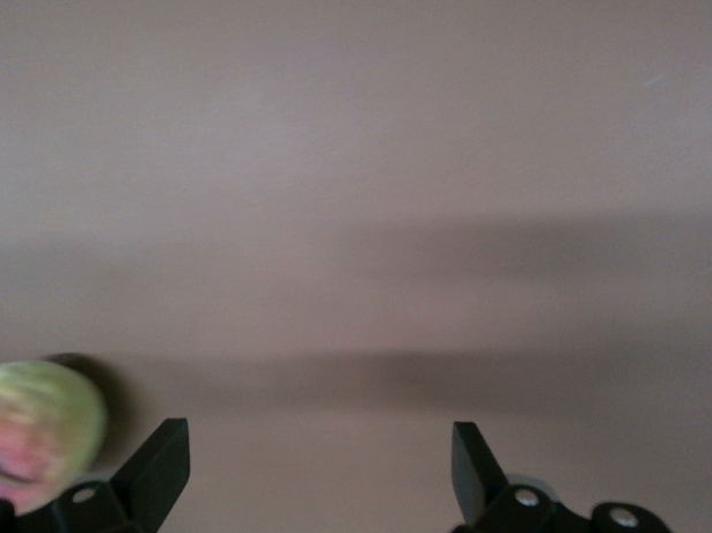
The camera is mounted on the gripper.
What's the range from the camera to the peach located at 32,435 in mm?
224 millimeters
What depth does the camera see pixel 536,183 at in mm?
229 millimeters
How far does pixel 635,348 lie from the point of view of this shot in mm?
238 millimeters
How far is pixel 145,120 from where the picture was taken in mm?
247 millimeters
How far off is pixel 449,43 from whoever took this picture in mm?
222 millimeters
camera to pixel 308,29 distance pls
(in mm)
228 millimeters
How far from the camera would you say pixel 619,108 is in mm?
219 millimeters
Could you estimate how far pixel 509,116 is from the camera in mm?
225 millimeters
